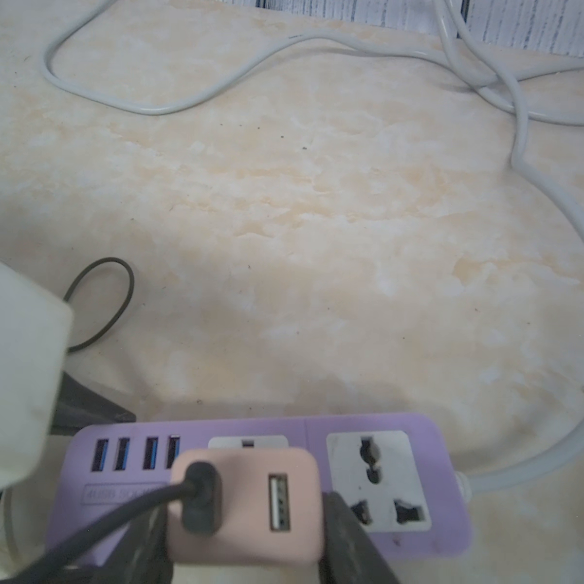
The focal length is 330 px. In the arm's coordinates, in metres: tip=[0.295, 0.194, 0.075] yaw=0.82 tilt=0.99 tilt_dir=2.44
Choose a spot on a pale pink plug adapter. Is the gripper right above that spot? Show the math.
Pale pink plug adapter: pixel (272, 503)
Going straight down, the gripper lands at: (245, 493)
Gap right in the image ≈ 0.008 m
Gap up in the image ≈ -0.003 m
Image right, in the arm's axes = (cos(yaw), sin(yaw)) = (cos(0.82), sin(0.82)) = (0.682, 0.731)
Image up, in the arm's axes = (-sin(yaw), cos(yaw)) = (-0.731, 0.682)
Move = gap right × image right + gap up × image up = 0.008 × (0.682, 0.731) + (-0.003) × (-0.731, 0.682) = (0.008, 0.004) m
Target = tip + move = (0.295, 0.194) + (0.008, 0.004) = (0.303, 0.198) m
Length of the move = √(0.008² + 0.004²) = 0.009 m
Lined up (within 0.02 m)? 0.009 < 0.02, so yes
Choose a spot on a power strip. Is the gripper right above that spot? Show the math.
Power strip: pixel (383, 455)
Going straight down, the gripper lands at: (245, 493)
Gap right in the image ≈ 0.049 m
Gap up in the image ≈ 0.012 m
Image right, in the arm's axes = (cos(yaw), sin(yaw)) = (cos(0.82), sin(0.82)) = (0.682, 0.731)
Image up, in the arm's axes = (-sin(yaw), cos(yaw)) = (-0.731, 0.682)
Move = gap right × image right + gap up × image up = 0.049 × (0.682, 0.731) + 0.012 × (-0.731, 0.682) = (0.025, 0.044) m
Target = tip + move = (0.295, 0.194) + (0.025, 0.044) = (0.320, 0.238) m
Length of the move = √(0.025² + 0.044²) = 0.051 m
Lined up (within 0.02 m)? 0.051 ≥ 0.02, so no
